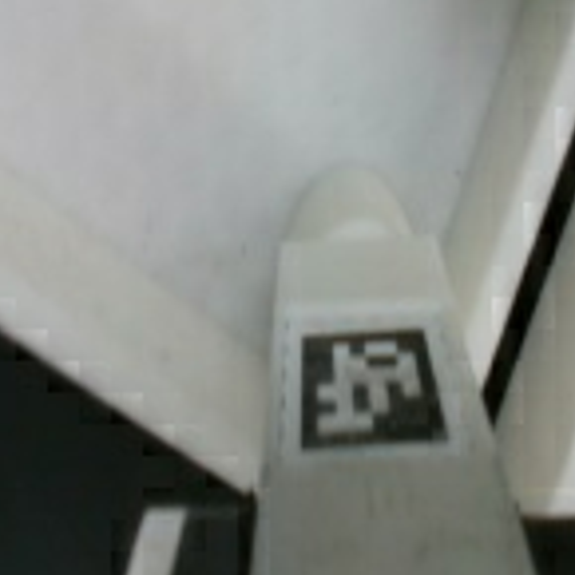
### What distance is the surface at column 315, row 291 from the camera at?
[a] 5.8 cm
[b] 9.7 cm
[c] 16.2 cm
[b] 9.7 cm

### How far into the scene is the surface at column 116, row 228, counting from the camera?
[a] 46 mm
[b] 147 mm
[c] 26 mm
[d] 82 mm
[b] 147 mm

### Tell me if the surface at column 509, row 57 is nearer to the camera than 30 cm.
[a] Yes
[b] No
[a] Yes

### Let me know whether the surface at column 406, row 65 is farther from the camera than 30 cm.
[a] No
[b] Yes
[a] No

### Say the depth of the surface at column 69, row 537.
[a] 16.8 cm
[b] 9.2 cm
[a] 16.8 cm

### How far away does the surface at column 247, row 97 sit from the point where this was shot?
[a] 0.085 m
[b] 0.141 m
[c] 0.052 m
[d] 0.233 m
[b] 0.141 m

